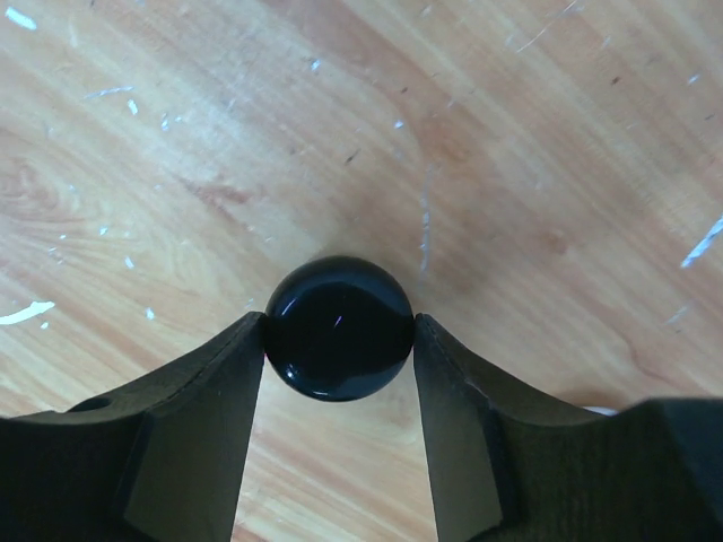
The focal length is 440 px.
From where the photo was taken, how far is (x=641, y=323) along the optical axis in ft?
0.497

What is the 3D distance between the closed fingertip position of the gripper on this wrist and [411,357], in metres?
0.034

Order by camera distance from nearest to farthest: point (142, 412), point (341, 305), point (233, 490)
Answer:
point (142, 412), point (233, 490), point (341, 305)

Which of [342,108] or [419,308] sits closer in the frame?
[342,108]

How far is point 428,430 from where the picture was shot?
123mm

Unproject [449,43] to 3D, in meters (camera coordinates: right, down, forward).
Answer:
(0.025, -0.063, 0.122)

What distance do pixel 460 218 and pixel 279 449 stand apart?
4.91 inches

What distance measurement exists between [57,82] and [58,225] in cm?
4.8

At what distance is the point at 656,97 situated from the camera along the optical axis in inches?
4.85

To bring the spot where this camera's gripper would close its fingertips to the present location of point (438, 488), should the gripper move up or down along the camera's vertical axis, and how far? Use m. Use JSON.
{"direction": "down", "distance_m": 0.035}

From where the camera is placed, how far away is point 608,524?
43 millimetres

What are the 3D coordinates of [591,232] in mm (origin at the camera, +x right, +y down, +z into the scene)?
(75, -12, 140)

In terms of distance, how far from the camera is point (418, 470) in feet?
0.613

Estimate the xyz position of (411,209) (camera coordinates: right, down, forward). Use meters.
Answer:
(0.017, -0.019, 0.142)

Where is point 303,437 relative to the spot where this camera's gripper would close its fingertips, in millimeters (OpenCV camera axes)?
(-17, 52, 36)

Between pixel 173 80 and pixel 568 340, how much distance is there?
0.515 ft

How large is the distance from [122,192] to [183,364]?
0.079m

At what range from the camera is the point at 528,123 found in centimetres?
12.9

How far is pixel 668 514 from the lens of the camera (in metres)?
0.036

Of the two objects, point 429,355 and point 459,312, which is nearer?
point 429,355

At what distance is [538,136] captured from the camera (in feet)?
0.427

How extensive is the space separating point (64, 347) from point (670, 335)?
9.03 inches

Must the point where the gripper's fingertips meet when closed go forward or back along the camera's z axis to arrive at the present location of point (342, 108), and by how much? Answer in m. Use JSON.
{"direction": "back", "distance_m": 0.018}

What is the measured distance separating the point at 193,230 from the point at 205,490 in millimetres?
88

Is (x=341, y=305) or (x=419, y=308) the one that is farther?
(x=419, y=308)

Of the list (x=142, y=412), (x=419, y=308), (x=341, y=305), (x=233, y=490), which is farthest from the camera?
(x=419, y=308)

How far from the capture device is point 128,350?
0.174m
